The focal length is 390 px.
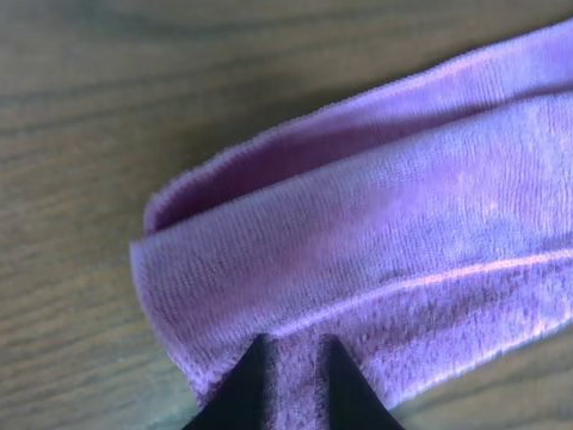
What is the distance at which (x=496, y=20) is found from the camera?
18.9cm

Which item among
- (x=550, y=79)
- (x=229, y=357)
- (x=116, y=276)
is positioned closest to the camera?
(x=229, y=357)

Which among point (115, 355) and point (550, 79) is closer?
point (115, 355)

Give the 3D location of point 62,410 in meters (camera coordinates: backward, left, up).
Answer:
(-0.149, 0.086, -0.075)

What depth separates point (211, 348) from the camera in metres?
0.136

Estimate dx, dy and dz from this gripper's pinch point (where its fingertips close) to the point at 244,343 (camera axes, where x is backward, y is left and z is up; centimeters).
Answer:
(-4.4, 1.6, -1.2)

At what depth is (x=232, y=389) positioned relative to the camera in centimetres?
6.5

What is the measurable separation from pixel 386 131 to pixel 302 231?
6.1cm

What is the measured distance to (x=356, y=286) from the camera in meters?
0.151

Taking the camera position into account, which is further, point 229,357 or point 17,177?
point 17,177

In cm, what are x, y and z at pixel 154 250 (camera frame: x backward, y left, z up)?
(-13.4, 4.5, -1.2)

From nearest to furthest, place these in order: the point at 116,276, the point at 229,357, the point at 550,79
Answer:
the point at 229,357, the point at 116,276, the point at 550,79

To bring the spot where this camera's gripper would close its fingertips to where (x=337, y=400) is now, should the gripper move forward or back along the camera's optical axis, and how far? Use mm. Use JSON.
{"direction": "back", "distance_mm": 33}

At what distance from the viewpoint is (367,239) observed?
0.153 meters

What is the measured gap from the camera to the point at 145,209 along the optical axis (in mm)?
163

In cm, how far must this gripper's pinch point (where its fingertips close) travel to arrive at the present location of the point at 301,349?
5.4

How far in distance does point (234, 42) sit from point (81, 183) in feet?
0.299

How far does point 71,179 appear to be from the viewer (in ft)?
0.533

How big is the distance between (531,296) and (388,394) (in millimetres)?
71

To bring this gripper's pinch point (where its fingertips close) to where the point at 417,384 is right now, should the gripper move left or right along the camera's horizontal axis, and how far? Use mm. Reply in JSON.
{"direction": "right", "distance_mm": 52}

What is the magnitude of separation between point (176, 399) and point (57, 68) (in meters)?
0.148

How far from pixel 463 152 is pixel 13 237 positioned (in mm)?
187

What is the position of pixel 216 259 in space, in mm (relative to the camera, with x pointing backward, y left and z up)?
(-138, 25, -16)

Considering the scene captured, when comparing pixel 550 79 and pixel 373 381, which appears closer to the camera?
pixel 373 381

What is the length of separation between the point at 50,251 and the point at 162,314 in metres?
0.062

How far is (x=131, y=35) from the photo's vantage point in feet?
0.570

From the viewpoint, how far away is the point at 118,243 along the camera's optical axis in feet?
0.525
